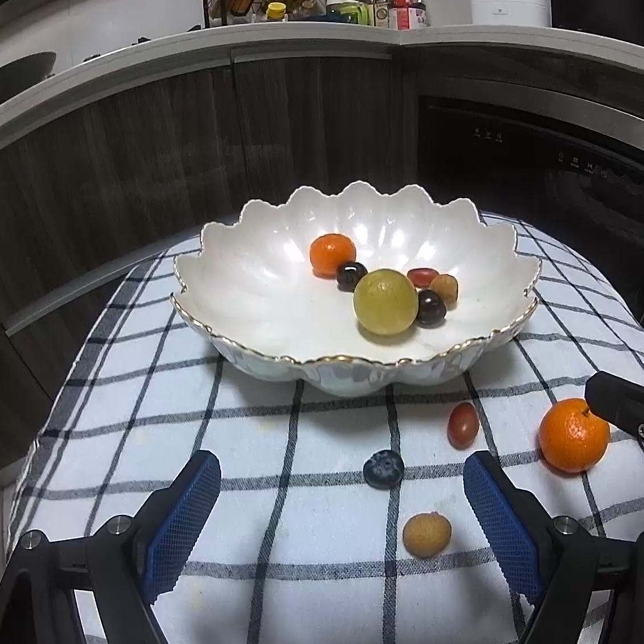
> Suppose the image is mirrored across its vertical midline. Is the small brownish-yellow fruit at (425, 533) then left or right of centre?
left
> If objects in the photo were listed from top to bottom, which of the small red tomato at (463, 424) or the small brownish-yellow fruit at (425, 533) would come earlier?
the small red tomato
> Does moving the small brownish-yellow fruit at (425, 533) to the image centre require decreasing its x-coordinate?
yes
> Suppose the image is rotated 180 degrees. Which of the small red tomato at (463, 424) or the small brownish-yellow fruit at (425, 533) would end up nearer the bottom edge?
the small red tomato
